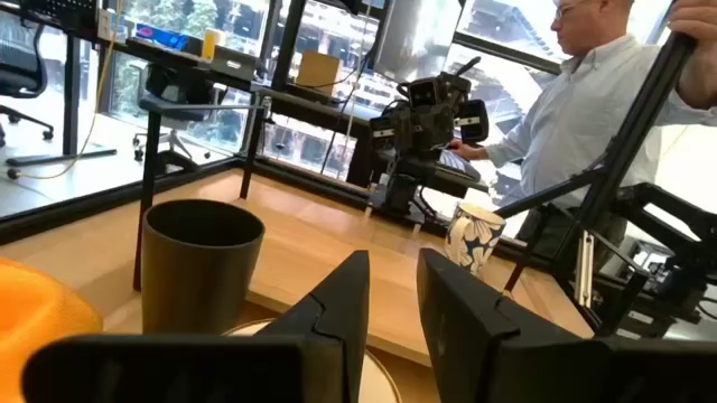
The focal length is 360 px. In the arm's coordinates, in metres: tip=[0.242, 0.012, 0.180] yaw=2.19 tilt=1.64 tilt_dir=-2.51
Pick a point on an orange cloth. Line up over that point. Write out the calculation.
Orange cloth: pixel (46, 315)
Going straight down, the gripper lands: below the picture
Gap right in the picture ≈ -0.178 m
Gap up in the picture ≈ 0.104 m
Picture right, in the arm's axes = (cos(yaw), sin(yaw)) = (cos(2.19), sin(2.19)) = (-0.580, 0.814)
Picture up, in the arm's axes = (-sin(yaw), cos(yaw)) = (-0.814, -0.580)
Move = gap right * picture right + gap up * picture up = -0.178 * (-0.580, 0.814) + 0.104 * (-0.814, -0.580) = (0.019, -0.205) m
Goal = tip + move = (0.242, 0.012) + (0.019, -0.205) = (0.261, -0.193) m
Distance to move = sqrt(0.019^2 + (-0.205)^2) = 0.206 m
Lined up before moving (within 0.02 m)? 0.206 >= 0.02, so no
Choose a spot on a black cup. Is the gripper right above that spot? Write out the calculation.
Black cup: pixel (203, 234)
Going straight down, the gripper lands: below the picture
Gap right in the picture ≈ -0.110 m
Gap up in the picture ≈ 0.159 m
Picture right, in the arm's axes = (cos(yaw), sin(yaw)) = (cos(2.19), sin(2.19)) = (-0.580, 0.814)
Picture up, in the arm's axes = (-sin(yaw), cos(yaw)) = (-0.814, -0.580)
Move = gap right * picture right + gap up * picture up = -0.110 * (-0.580, 0.814) + 0.159 * (-0.814, -0.580) = (-0.066, -0.182) m
Goal = tip + move = (0.242, 0.012) + (-0.066, -0.182) = (0.176, -0.170) m
Distance to move = sqrt((-0.066)^2 + (-0.182)^2) = 0.194 m
Lined up (within 0.02 m)? 0.194 >= 0.02, so no
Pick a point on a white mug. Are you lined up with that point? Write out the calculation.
White mug: pixel (476, 227)
Going straight down, the gripper lands: below the picture
Gap right in the picture ≈ 0.123 m
Gap up in the picture ≈ 0.244 m
Picture right, in the arm's axes = (cos(yaw), sin(yaw)) = (cos(2.19), sin(2.19)) = (-0.580, 0.814)
Picture up, in the arm's axes = (-sin(yaw), cos(yaw)) = (-0.814, -0.580)
Move = gap right * picture right + gap up * picture up = 0.123 * (-0.580, 0.814) + 0.244 * (-0.814, -0.580) = (-0.270, -0.041) m
Goal = tip + move = (0.242, 0.012) + (-0.270, -0.041) = (-0.028, -0.029) m
Distance to move = sqrt((-0.270)^2 + (-0.041)^2) = 0.273 m
Lined up (within 0.02 m)? 0.273 >= 0.02, so no
